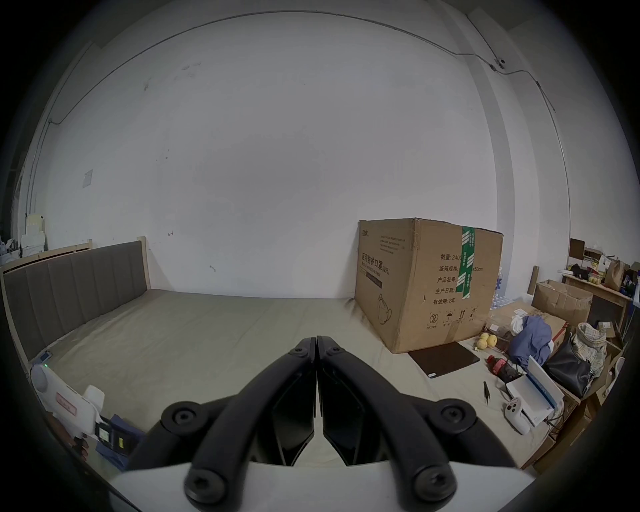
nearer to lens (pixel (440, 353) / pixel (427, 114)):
pixel (440, 353)
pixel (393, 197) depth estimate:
111.7 centimetres
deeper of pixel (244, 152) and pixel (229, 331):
pixel (244, 152)
